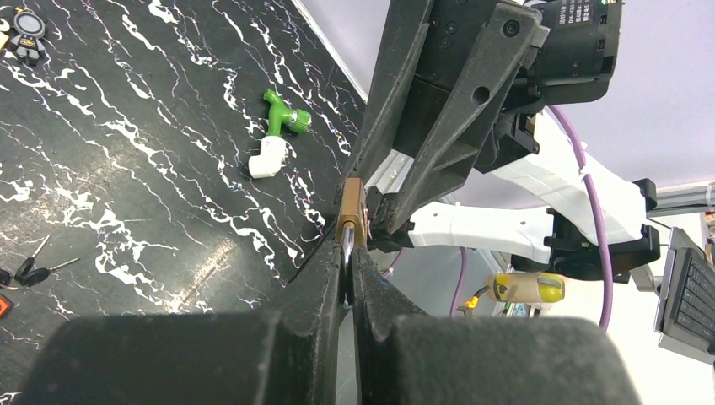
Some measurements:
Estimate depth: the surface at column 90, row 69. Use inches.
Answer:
17.6in
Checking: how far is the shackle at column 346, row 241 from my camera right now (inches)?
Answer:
5.5in
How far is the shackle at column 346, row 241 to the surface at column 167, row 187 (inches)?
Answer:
16.6in
